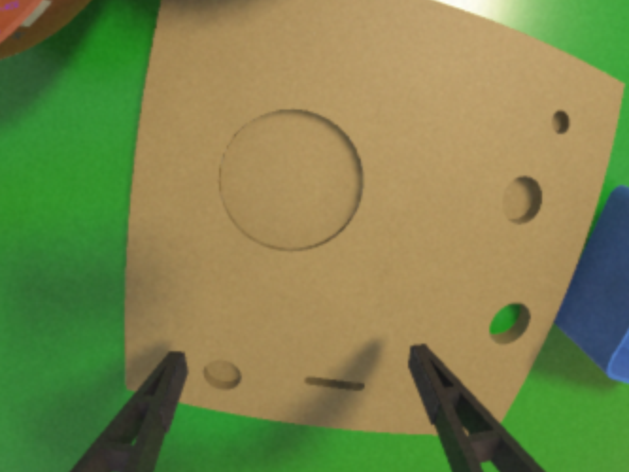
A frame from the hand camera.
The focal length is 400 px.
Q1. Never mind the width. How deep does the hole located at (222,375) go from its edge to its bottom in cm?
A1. 0.6

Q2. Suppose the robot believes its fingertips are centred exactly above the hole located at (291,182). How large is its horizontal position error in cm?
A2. 6.0

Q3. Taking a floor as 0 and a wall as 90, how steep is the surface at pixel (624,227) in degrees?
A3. 90

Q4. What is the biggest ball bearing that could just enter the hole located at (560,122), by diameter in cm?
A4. 1.0

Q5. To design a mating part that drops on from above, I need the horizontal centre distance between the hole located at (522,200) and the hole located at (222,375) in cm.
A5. 14.9

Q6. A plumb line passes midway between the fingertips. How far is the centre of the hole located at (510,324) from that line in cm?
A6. 9.7

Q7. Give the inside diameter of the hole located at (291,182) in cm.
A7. 5.3

